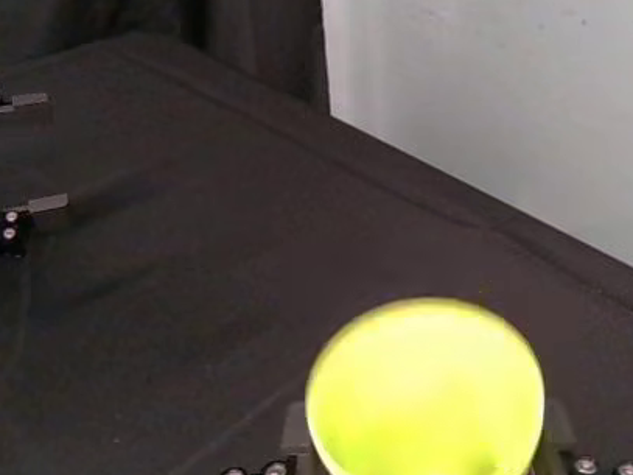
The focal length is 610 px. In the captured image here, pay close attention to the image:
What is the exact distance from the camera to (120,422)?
341 mm

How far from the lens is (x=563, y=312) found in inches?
14.29

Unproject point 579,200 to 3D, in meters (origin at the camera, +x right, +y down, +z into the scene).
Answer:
(0.319, -0.045, 0.713)

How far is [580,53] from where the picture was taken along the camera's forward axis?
623mm

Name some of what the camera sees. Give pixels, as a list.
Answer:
- yellow-green cup [425,390]

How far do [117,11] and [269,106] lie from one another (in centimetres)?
29.6

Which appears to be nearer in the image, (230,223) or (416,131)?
(230,223)

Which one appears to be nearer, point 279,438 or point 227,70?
point 279,438

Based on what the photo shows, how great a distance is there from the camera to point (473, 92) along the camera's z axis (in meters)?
0.777

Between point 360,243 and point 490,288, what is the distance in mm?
99

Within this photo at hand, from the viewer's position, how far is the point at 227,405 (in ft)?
1.119

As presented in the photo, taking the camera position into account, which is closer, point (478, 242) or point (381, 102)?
point (478, 242)

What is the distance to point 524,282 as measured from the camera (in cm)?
38.6

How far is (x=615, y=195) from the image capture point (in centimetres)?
66.7

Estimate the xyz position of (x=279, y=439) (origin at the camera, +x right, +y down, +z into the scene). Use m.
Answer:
(-0.018, 0.104, 0.320)

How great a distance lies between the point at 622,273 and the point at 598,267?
0.052ft

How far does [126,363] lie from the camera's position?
14.67 inches

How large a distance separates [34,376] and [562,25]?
1.915 feet
